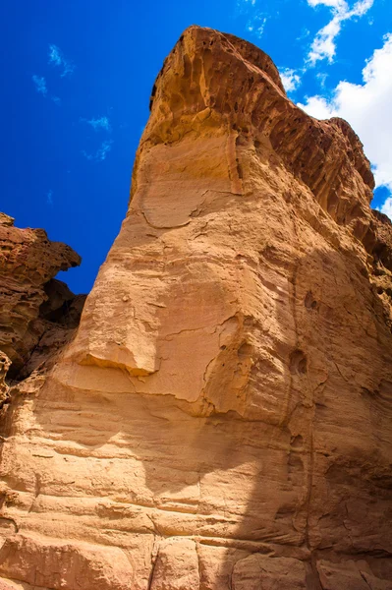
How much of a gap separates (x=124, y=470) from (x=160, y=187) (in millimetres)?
4401

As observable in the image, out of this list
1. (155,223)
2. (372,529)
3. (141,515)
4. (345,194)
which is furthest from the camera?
(345,194)

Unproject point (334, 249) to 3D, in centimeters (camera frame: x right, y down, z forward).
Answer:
(243, -80, 854)

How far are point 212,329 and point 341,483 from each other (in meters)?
2.49

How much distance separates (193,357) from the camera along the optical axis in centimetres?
592

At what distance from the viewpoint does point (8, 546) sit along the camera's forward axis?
188 inches

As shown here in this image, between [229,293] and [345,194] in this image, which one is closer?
[229,293]

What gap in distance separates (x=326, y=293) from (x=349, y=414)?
6.22ft

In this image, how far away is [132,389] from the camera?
5.81 metres

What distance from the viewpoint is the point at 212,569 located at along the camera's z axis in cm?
466

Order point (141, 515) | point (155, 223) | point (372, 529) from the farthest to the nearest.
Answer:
point (155, 223) → point (372, 529) → point (141, 515)

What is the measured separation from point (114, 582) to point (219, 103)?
22.8 ft

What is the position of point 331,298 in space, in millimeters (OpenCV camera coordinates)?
(2094, 53, 7527)

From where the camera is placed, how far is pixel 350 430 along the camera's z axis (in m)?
6.36

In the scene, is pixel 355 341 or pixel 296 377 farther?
pixel 355 341

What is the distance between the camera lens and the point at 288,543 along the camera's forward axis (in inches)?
207

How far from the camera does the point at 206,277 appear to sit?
6.41m

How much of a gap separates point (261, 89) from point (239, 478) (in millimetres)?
6319

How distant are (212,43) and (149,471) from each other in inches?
263

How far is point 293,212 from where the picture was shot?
312 inches

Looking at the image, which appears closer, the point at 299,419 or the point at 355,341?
the point at 299,419

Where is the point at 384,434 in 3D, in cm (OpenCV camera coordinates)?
(261, 192, 673)

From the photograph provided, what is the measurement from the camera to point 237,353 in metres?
5.93
